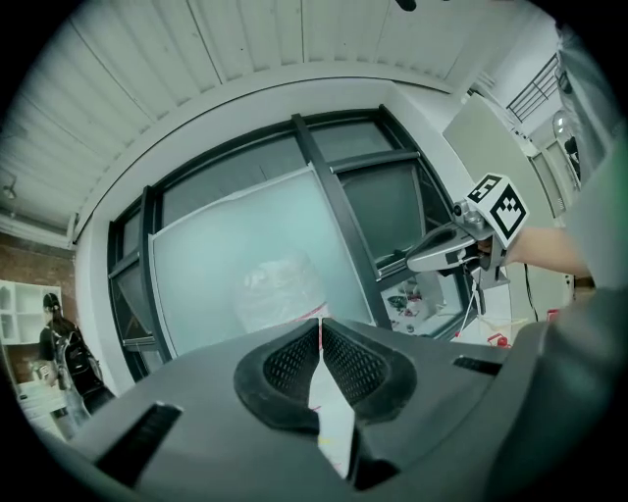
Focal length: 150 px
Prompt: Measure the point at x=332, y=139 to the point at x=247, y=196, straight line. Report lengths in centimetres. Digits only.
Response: 100.2

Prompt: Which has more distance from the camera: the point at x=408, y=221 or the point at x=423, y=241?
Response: point at x=408, y=221

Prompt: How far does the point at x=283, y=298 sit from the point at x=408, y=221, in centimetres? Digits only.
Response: 132.4

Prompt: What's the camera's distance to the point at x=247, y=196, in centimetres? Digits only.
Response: 103.3

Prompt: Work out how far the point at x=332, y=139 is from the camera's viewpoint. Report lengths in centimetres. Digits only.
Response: 127.7

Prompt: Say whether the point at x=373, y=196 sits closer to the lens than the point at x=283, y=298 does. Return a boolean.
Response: False

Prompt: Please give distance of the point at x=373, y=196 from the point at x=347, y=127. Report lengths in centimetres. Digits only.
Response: 89.7

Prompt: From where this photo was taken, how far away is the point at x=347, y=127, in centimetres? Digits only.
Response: 130.3

